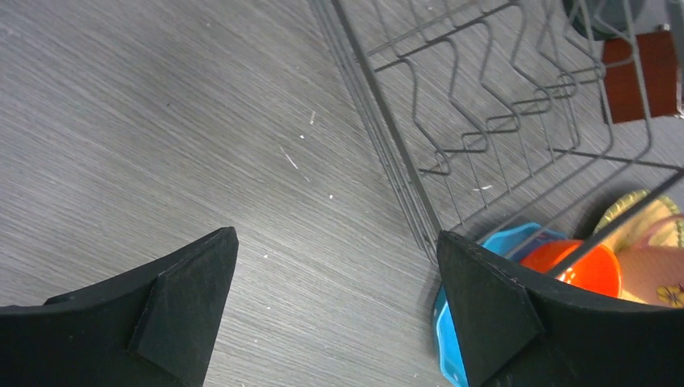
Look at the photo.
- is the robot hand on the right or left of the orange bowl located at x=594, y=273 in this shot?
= left
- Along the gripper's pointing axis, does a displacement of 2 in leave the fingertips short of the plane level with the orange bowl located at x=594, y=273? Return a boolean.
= true
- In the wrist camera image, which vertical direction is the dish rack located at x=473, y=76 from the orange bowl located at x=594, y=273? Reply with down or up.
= up
